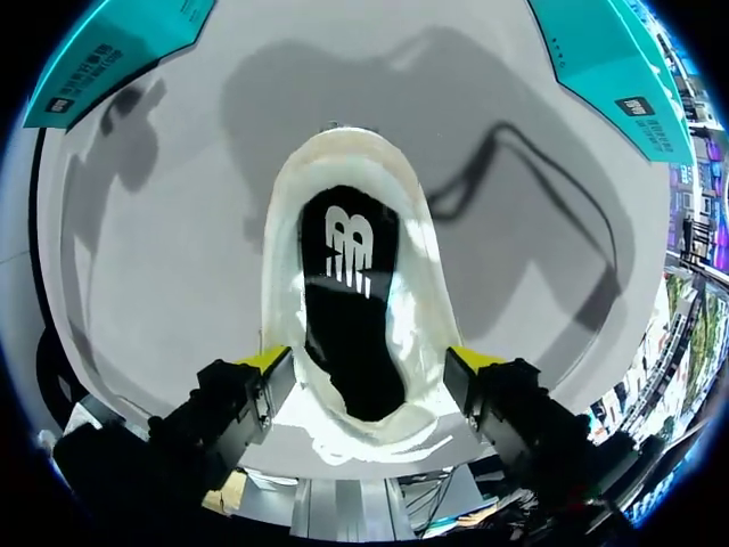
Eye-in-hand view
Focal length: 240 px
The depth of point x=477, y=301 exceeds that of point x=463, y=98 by 0.048 metres.
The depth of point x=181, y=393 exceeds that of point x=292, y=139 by 0.050 metres.
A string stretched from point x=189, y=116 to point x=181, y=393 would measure 0.330 metres.
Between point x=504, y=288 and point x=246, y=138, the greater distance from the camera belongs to point x=504, y=288.
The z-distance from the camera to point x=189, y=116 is 0.145 metres.
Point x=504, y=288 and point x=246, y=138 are 0.271 metres apart.
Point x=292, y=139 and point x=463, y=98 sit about 0.150 metres from each other.
